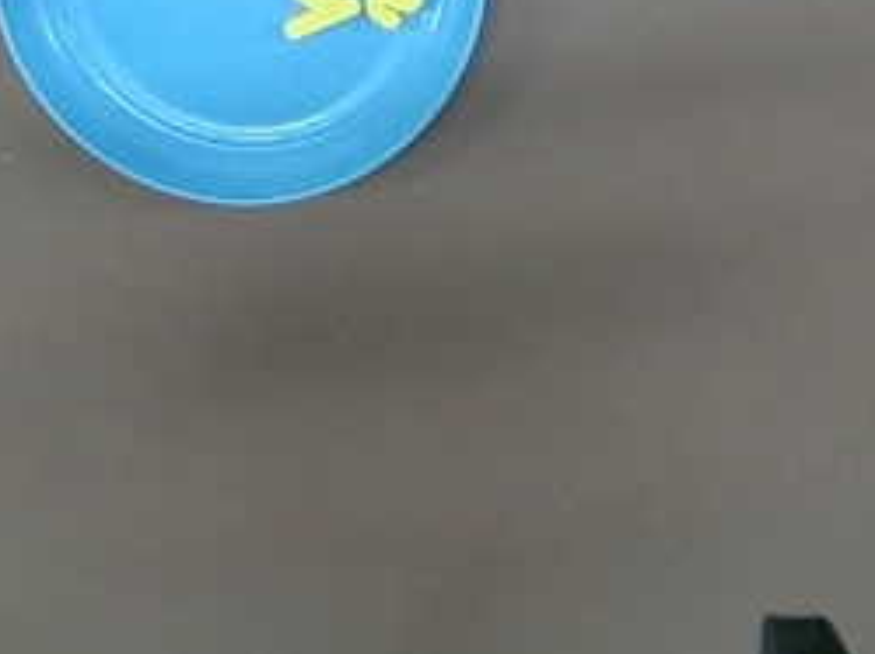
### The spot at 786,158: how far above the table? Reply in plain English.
It's 0.0 cm up.

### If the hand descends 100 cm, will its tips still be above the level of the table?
nope

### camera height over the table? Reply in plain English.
The camera is at 56.4 cm.

